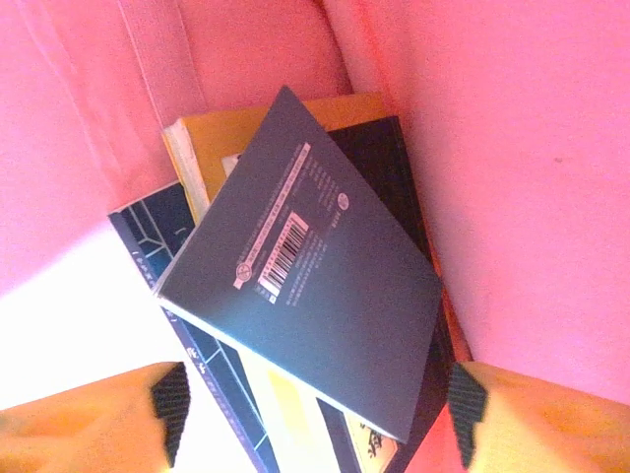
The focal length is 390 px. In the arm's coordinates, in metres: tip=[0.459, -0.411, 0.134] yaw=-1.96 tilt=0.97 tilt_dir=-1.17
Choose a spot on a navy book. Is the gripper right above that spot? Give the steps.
Navy book: at (147, 232)
Spot straight below the gripper: (157, 349)
Gap right in the picture ≈ -0.011 m
Gap up in the picture ≈ 0.046 m
Picture right, in the arm's axes = (cos(yaw), sin(yaw)) = (cos(-1.96), sin(-1.96)) = (-0.379, -0.925)
Picture up, in the arm's axes = (-sin(yaw), cos(yaw)) = (0.925, -0.379)
Move = gap right × picture right + gap up × picture up = -0.011 × (-0.379, -0.925) + 0.046 × (0.925, -0.379) = (0.047, -0.007) m
New position = tip + move = (0.459, -0.411) + (0.047, -0.007) = (0.506, -0.418) m
Distance to move = √(0.047² + (-0.007)²) = 0.048 m
Lined up (within 0.02 m)? 0.048 ≥ 0.02, so no
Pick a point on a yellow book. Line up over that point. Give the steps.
Yellow book: at (221, 138)
Spot straight below the gripper: (157, 349)
Gap right in the picture ≈ 0.009 m
Gap up in the picture ≈ 0.085 m
Picture right, in the arm's axes = (cos(yaw), sin(yaw)) = (cos(-1.96), sin(-1.96)) = (-0.379, -0.925)
Picture up, in the arm's axes = (-sin(yaw), cos(yaw)) = (0.925, -0.379)
Move = gap right × picture right + gap up × picture up = 0.009 × (-0.379, -0.925) + 0.085 × (0.925, -0.379) = (0.075, -0.041) m
New position = tip + move = (0.459, -0.411) + (0.075, -0.041) = (0.534, -0.452) m
Distance to move = √(0.075² + (-0.041)²) = 0.085 m
Lined up before the move (within 0.02 m)? 0.085 ≥ 0.02, so no
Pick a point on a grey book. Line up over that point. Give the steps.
Grey book: at (305, 286)
Spot straight below the gripper: (157, 349)
Gap right in the picture ≈ 0.034 m
Gap up in the picture ≈ 0.025 m
Picture right, in the arm's axes = (cos(yaw), sin(yaw)) = (cos(-1.96), sin(-1.96)) = (-0.379, -0.925)
Picture up, in the arm's axes = (-sin(yaw), cos(yaw)) = (0.925, -0.379)
Move = gap right × picture right + gap up × picture up = 0.034 × (-0.379, -0.925) + 0.025 × (0.925, -0.379) = (0.010, -0.041) m
New position = tip + move = (0.459, -0.411) + (0.010, -0.041) = (0.469, -0.452) m
Distance to move = √(0.010² + (-0.041)²) = 0.042 m
Lined up before the move (within 0.02 m)? 0.042 ≥ 0.02, so no
